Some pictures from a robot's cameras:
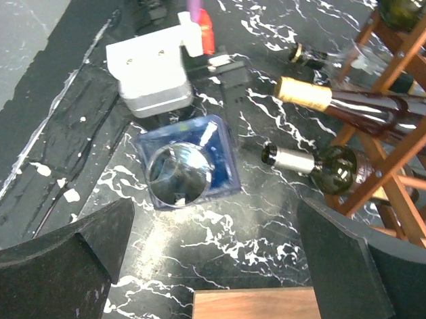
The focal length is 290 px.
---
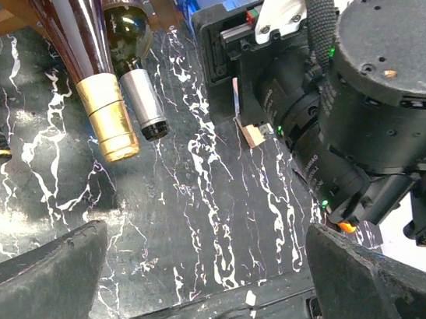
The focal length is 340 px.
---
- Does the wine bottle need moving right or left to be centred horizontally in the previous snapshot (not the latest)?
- left
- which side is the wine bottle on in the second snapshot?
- left
